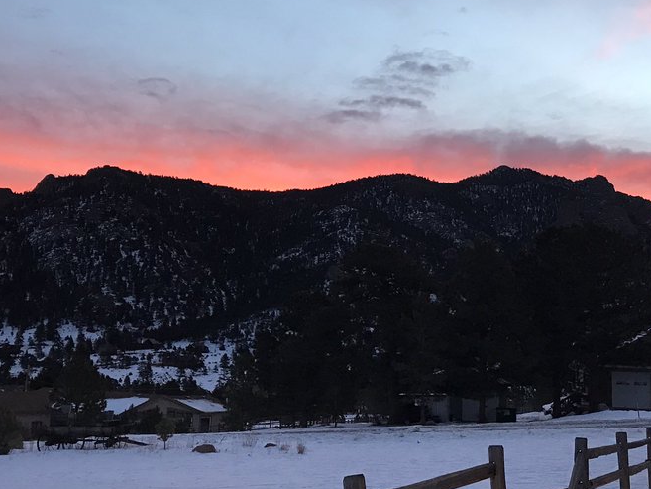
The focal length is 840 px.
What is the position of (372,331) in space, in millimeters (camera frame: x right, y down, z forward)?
(3415, 6277, 60998)

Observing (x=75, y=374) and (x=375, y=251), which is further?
(x=75, y=374)

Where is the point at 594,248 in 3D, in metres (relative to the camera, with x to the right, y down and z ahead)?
(16.62, 0.28, 51.08)

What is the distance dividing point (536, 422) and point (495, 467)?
1627 inches

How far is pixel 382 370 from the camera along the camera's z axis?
57.3 meters

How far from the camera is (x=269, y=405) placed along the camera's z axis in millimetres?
72091

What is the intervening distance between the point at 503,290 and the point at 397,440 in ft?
48.9

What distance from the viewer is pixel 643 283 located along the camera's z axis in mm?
51724

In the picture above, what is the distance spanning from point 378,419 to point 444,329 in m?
12.9

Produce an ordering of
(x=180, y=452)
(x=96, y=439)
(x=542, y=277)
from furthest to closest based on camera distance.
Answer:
(x=542, y=277), (x=96, y=439), (x=180, y=452)

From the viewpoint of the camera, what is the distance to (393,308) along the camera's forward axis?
57494 millimetres

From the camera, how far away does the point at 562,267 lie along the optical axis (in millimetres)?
50952

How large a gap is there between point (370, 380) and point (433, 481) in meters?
51.0

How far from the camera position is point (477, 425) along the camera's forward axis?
4705 centimetres

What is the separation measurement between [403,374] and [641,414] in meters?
14.5

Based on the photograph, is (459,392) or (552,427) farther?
(459,392)

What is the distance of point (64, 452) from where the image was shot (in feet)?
126

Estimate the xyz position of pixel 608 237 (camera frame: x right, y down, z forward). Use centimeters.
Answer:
(1795, -40, 5217)

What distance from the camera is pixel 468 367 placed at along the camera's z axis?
166 feet

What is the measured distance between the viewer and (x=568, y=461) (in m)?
24.1

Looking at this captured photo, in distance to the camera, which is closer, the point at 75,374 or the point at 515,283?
the point at 515,283

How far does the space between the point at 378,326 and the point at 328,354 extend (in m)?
4.64

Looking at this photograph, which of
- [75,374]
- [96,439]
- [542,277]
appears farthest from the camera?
[75,374]
